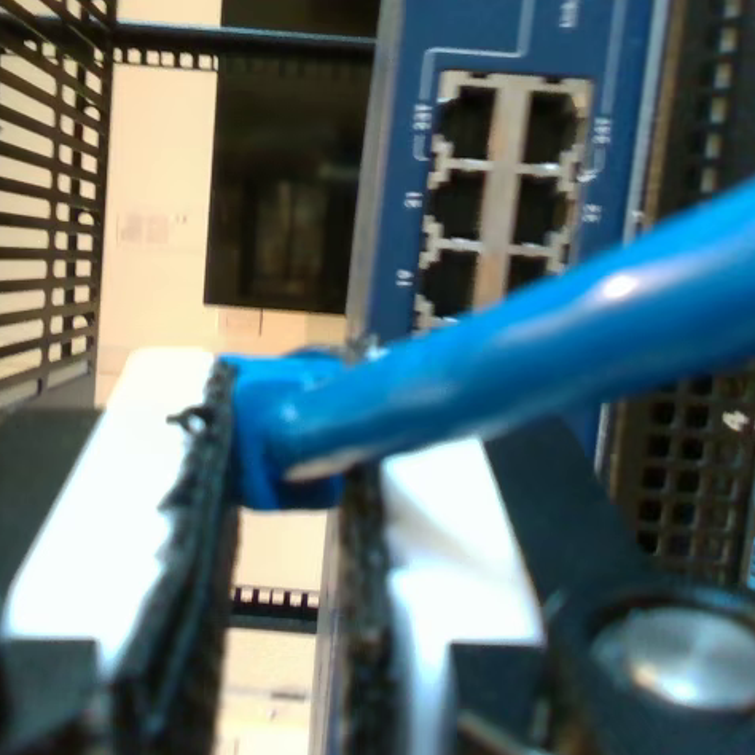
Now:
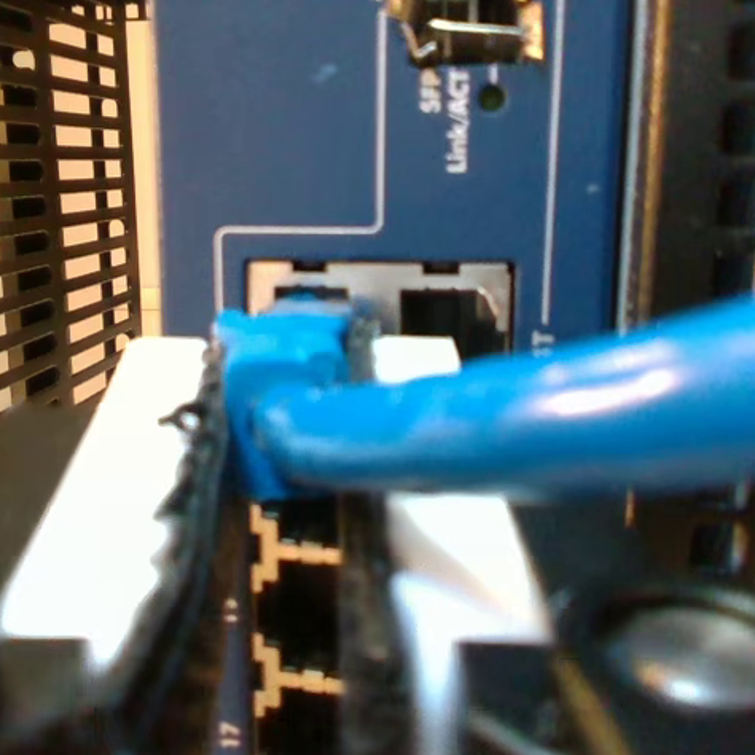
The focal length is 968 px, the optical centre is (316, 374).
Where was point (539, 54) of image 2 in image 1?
out of view
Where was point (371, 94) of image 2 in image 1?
out of view
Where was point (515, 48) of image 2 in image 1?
out of view
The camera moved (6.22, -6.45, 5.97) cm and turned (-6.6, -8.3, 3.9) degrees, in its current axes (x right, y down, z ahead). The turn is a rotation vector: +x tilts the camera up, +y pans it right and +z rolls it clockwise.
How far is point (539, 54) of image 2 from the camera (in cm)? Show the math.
Match in image 1: out of view, so can't triangulate
Depth ≈ 9.3 cm
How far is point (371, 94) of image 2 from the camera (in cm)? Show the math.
Match in image 1: out of view, so can't triangulate
Depth ≈ 9.6 cm
